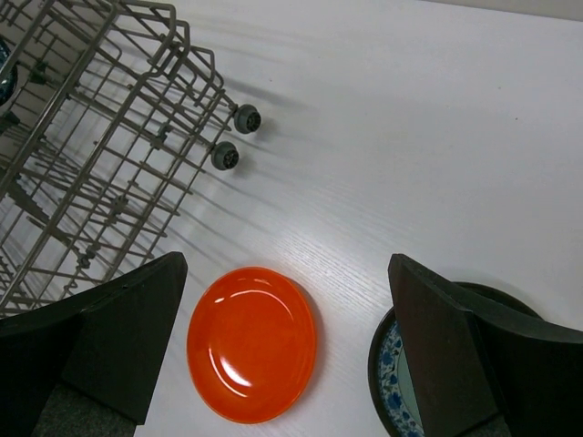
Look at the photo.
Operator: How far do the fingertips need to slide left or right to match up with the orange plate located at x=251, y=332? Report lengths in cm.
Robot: left 4.4 cm
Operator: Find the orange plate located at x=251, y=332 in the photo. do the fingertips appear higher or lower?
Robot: higher
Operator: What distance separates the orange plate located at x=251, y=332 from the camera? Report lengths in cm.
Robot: 37.3 cm
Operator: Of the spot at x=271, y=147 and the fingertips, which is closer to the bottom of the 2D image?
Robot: the fingertips
